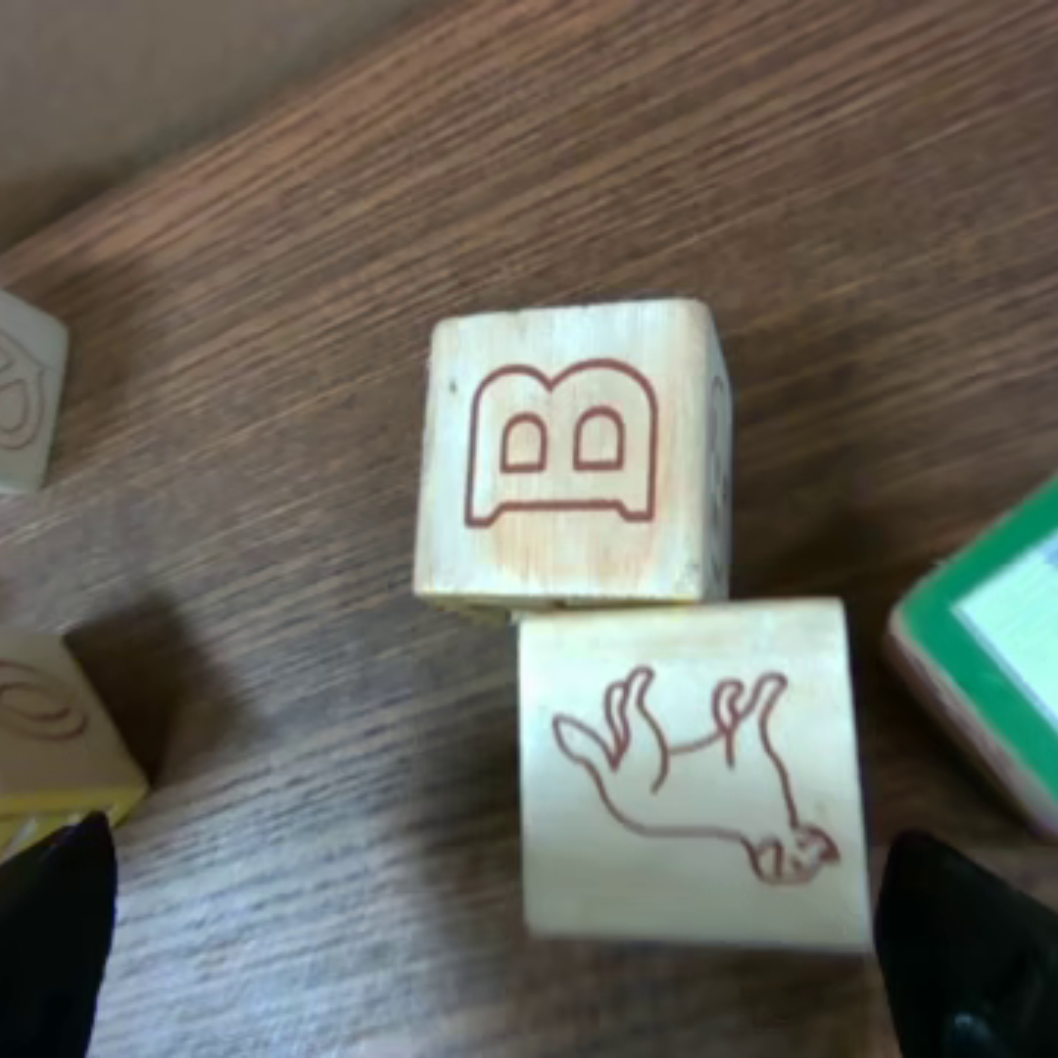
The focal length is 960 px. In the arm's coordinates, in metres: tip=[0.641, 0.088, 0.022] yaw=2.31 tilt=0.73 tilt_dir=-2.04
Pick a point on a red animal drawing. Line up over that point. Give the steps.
Red animal drawing: pixel (697, 771)
Spot straight below the gripper: (552, 856)
Error right in the image: about 0.021 m
Error up in the image: about 0.011 m
Image right, in the arm's axes = (cos(yaw), sin(yaw)) = (cos(2.31), sin(2.31)) = (-0.674, 0.739)
Image up, in the arm's axes = (-sin(yaw), cos(yaw)) = (-0.739, -0.674)
Move = error right * image right + error up * image up = 0.021 * (-0.674, 0.739) + 0.011 * (-0.739, -0.674) = (-0.022, 0.008) m
Goal = tip + move = (0.641, 0.088) + (-0.022, 0.008) = (0.619, 0.096) m
Length of the move = sqrt((-0.022)^2 + 0.008^2) = 0.023 m
Lined up to begin with (within 0.02 m)? 0.023 >= 0.02, so no
